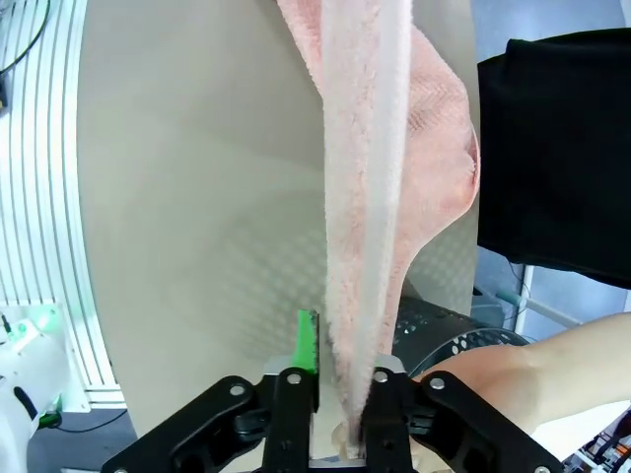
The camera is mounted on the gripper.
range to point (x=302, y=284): 50.1 cm
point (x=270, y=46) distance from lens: 42.1 cm
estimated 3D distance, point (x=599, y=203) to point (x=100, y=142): 66.1 cm
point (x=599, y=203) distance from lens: 36.8 cm
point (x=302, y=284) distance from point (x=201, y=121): 26.0 cm
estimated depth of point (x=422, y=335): 39.3 cm
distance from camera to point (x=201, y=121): 41.9 cm
